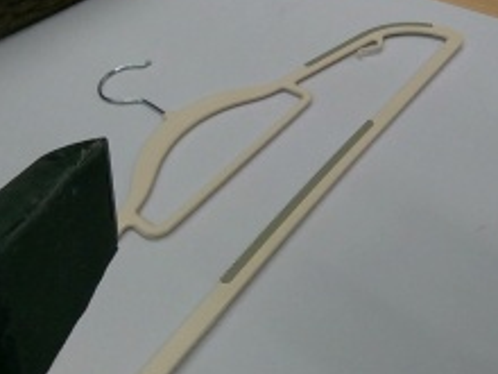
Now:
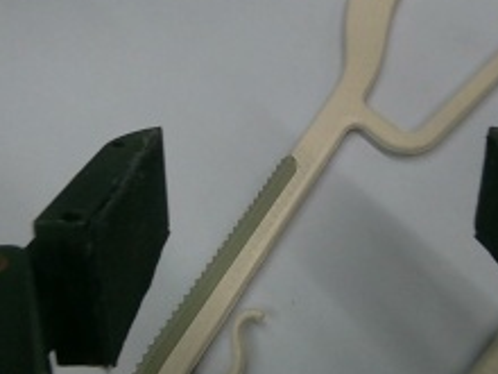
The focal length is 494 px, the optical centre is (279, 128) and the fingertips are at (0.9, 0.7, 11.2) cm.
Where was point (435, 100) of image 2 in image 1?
[178, 207]
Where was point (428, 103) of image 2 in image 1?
[174, 209]
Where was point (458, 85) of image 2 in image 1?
[191, 197]
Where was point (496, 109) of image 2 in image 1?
[209, 208]
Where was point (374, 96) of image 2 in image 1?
[144, 209]
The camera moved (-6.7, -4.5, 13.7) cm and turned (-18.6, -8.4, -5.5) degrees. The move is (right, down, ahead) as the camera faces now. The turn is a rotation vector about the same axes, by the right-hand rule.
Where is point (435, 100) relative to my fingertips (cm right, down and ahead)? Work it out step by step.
In image 1: (178, 207)
Lens distortion: small
Without the rotation = (178, 207) rotated by (18.6, 8.4, 5.5) degrees = (253, 39)
Disparity in x = 253 - 435 = -182 px
Pixels from centre = 253 - 279 = -26 px
Depth = (focal length * move right - pixels from centre * move ahead) / disparity = (494 * (-6.7) - (-26) * 13.7) / (-182) = (-3309.8 - (-356.2)) / (-182) = -2953.6 / (-182) = 16.2 cm
Right of the camera = (x - centre x) * depth / focal length = (435 - 279) * 16.2 / 494 = 5.1 cm
Down from the camera = (y - centre y) * depth / focal length = (100 - 128) * 16.2 / 494 = -0.9 cm
Offset = (right, down, depth) - fingertips = (5.1, -0.9, 16.2) - (0.9, 0.7, 11.2) = (4.2, -1.6, 5.0) cm
Would closing now pinch that exact spot? no
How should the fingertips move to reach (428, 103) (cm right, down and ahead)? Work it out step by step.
In image 1: (174, 209)
Lens distortion: small
Without the rotation = (174, 209) rotated by (18.6, 8.4, 5.5) degrees = (249, 40)
Disparity in x = 249 - 428 = -179 px
Pixels from centre = 249 - 279 = -30 px
Depth = (focal length * move right - pixels from centre * move ahead) / disparity = (494 * (-6.7) - (-30) * 13.7) / (-179) = (-3309.8 - (-411)) / (-179) = -2898.8 / (-179) = 16.2 cm
Right of the camera = (x - centre x) * depth / focal length = (428 - 279) * 16.2 / 494 = 4.9 cm
Down from the camera = (y - centre y) * depth / focal length = (103 - 128) * 16.2 / 494 = -0.8 cm
Offset = (right, down, depth) - fingertips = (4.9, -0.8, 16.2) - (0.9, 0.7, 11.2) = (4.0, -1.5, 5.0) cm
Would closing now pinch that exact spot? no
